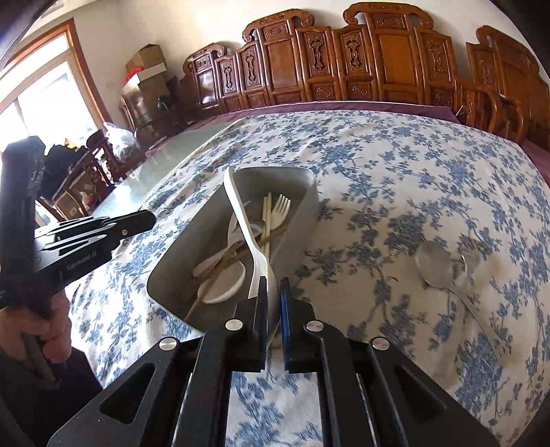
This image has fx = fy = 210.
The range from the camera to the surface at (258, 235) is 247 mm.
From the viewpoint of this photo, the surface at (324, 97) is 1050 mm away.
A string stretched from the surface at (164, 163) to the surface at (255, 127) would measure 329 mm.
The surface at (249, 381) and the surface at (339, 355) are 129 mm apart.
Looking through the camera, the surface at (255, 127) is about 577 mm away.
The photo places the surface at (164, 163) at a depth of 623 mm.
